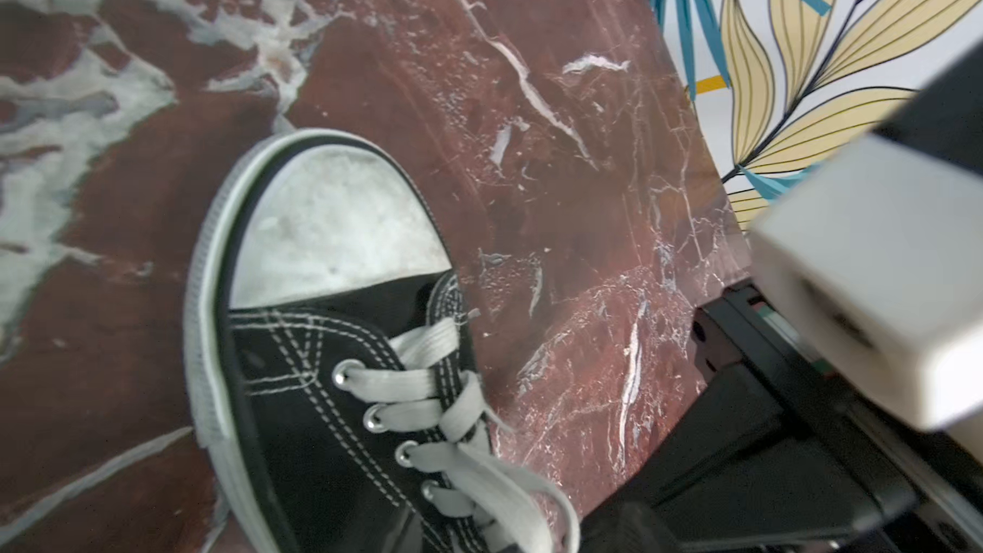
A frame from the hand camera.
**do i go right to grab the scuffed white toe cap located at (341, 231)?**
no

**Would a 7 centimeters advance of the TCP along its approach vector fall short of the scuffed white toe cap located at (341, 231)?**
no

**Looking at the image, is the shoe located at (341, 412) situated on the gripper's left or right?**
left

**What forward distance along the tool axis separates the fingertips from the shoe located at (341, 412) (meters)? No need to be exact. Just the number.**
0.03

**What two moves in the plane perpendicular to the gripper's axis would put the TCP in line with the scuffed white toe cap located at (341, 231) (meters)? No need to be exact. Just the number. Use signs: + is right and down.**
-0.06, -0.06

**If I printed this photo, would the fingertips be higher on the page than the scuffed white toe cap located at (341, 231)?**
no

